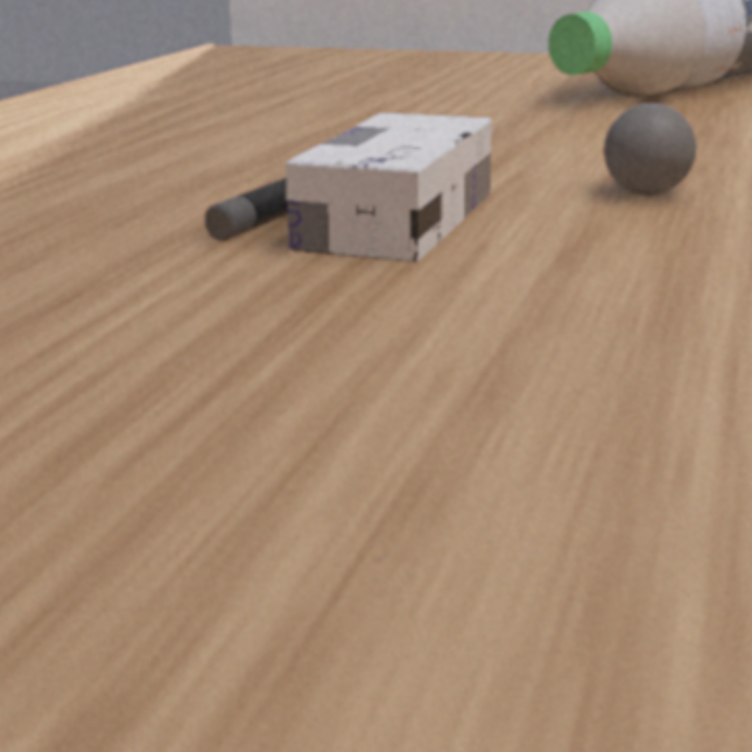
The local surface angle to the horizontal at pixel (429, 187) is 90 degrees.
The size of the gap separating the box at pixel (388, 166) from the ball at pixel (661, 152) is 4.0 centimeters.
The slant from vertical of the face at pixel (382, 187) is 0 degrees.
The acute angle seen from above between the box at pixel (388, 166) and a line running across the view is 70 degrees.
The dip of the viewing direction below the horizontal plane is 23 degrees.
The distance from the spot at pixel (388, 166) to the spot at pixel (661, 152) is 11.2 centimeters.
